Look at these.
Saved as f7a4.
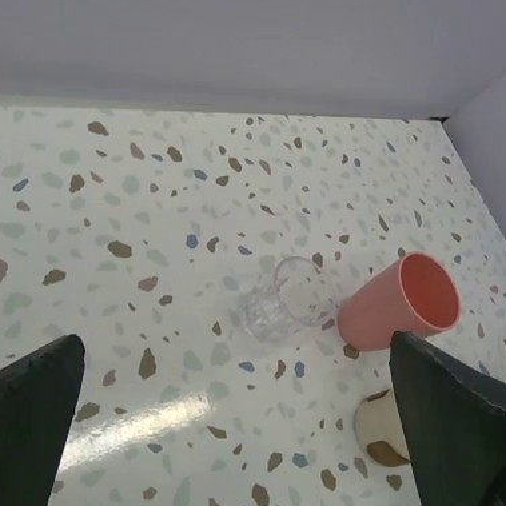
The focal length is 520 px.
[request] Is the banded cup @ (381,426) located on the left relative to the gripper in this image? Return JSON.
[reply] {"estimate": false}
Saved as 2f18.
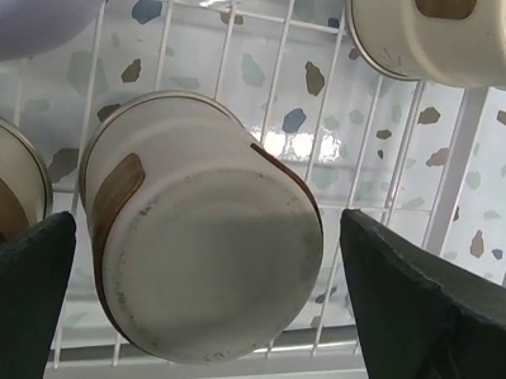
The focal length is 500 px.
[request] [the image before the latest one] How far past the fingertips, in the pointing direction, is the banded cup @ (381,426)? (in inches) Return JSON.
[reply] {"estimate_in": 4.5}
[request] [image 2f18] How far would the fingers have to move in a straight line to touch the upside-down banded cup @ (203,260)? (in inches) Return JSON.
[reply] {"estimate_in": 0.7}
